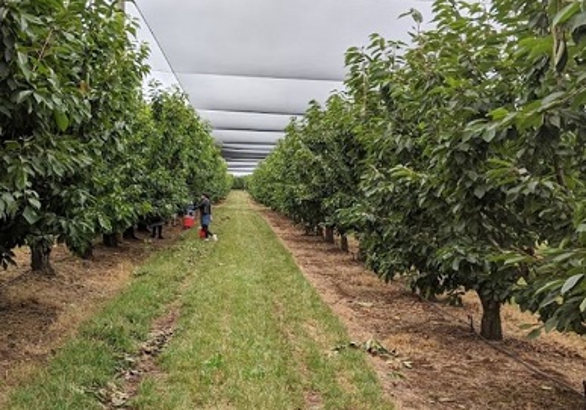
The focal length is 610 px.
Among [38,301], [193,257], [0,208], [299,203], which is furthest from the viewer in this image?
[299,203]

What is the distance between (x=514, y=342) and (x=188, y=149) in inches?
489

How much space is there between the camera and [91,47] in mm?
6312

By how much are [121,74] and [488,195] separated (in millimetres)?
4373

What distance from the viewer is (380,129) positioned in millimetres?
8217

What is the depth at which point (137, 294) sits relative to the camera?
8821mm

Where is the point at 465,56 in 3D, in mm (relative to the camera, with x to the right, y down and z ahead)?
(1567, -1357, 5794)

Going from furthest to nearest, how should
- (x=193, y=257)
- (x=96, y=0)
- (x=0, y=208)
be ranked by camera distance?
(x=193, y=257)
(x=96, y=0)
(x=0, y=208)

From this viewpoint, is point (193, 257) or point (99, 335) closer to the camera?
point (99, 335)

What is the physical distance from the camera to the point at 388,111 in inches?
312

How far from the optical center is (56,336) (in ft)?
21.3

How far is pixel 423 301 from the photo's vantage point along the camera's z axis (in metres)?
10.2

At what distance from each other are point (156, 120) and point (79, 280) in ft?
21.4

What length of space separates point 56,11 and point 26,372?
3.03 meters

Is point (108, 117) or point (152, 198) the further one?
point (152, 198)

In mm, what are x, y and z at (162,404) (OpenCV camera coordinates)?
(-992, 1520, 4555)

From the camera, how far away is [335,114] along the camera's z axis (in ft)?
45.0

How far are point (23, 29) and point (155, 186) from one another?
11.0 m

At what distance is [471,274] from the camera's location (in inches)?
254

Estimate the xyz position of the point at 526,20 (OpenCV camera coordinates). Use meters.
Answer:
(1.50, -1.20, 4.14)

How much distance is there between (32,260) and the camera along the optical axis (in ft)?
32.9

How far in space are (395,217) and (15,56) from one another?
477 cm

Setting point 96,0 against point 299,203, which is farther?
point 299,203
